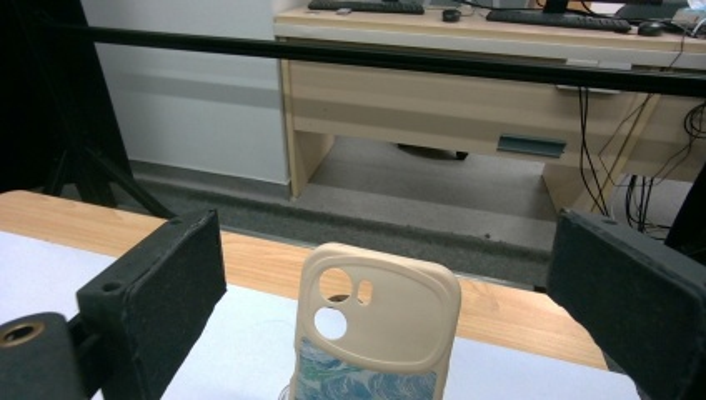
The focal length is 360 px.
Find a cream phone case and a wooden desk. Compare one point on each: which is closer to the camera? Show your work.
Cream phone case: pixel (377, 329), depth ~ 18.2 cm
Wooden desk: pixel (467, 107), depth ~ 124.0 cm
Comparison: 18.2 < 124.0
Closer to the camera: cream phone case
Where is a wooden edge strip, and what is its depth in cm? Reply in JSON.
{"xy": [517, 314], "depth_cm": 37.1}
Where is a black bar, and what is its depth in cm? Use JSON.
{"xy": [400, 57], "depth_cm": 89.3}
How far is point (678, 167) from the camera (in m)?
1.157
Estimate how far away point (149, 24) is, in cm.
131.6
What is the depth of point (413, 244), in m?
1.415
